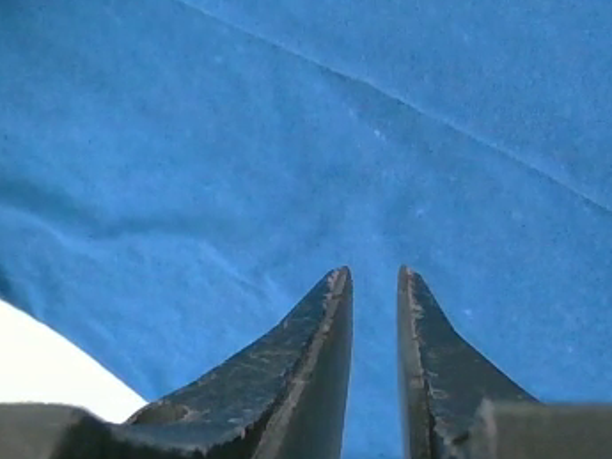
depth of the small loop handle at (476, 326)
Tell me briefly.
This photo doesn't show any small loop handle.
Find the distance between the blue cloth at (348, 7) and the camera. Tell me briefly.
Around 23.3cm.
depth of the spot at (455, 241)
Tell me briefly.
It's about 25.2cm away.
